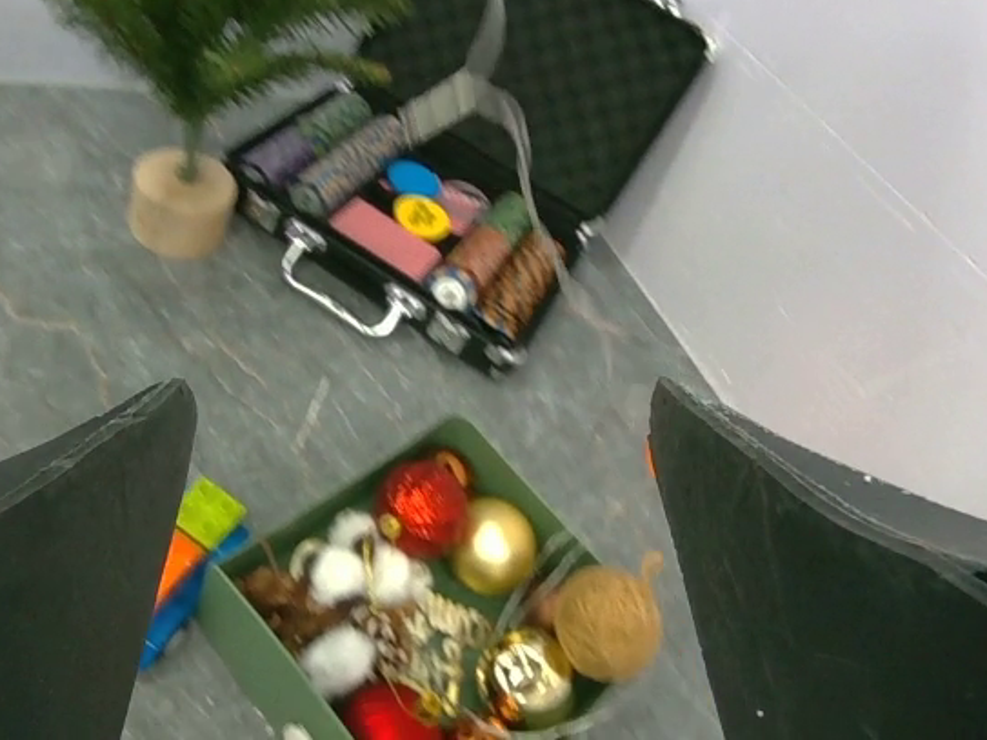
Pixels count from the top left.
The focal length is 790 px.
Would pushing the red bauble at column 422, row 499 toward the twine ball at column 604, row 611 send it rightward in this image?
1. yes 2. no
1. yes
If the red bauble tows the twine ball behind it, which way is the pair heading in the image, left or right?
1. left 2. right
1. left
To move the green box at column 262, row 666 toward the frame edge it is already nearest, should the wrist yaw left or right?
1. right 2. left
1. right
